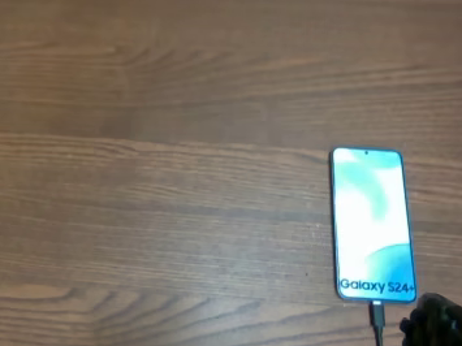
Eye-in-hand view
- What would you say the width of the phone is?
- 8.0 cm
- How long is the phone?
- 16.2 cm
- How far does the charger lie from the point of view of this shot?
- 40.2 cm
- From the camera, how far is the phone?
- 43.1 cm
